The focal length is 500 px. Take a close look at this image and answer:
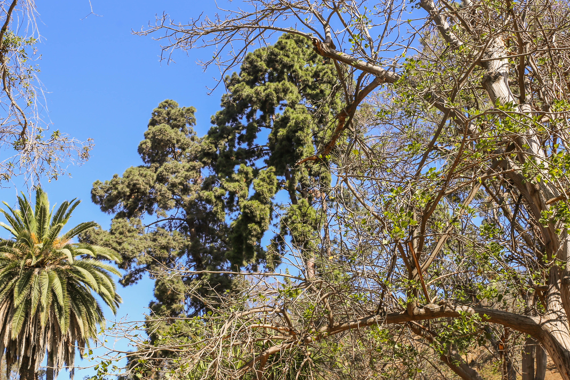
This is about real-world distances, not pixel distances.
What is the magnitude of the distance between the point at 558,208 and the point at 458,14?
8.36 feet

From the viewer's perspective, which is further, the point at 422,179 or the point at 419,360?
the point at 419,360

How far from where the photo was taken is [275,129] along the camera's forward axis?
2376cm

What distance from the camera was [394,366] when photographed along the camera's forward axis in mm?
8343

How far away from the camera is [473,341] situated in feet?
29.8

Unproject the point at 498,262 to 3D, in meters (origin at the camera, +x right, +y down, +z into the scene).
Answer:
(2.43, 0.84, 5.91)

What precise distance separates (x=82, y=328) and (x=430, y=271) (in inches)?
625

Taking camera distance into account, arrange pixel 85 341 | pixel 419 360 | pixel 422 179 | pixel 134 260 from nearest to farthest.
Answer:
pixel 422 179
pixel 419 360
pixel 85 341
pixel 134 260

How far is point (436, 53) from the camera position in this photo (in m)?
6.95

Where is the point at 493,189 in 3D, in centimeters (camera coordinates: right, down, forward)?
(306, 0, 762)

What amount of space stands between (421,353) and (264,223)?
598 inches

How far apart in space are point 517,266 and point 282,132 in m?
16.4

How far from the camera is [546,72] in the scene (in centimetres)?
662

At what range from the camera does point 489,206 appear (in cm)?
752

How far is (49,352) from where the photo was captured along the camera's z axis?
18.3 meters

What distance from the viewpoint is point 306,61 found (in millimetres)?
25500

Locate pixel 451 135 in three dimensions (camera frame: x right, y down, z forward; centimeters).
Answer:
(218, -71, 683)

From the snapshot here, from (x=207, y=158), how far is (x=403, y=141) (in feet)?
64.2

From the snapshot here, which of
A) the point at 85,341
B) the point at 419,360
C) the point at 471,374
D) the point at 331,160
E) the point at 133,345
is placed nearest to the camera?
the point at 133,345

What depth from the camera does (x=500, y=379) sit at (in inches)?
803

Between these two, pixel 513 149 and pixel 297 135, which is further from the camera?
pixel 297 135

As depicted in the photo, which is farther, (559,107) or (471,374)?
(471,374)

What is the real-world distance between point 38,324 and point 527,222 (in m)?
17.1
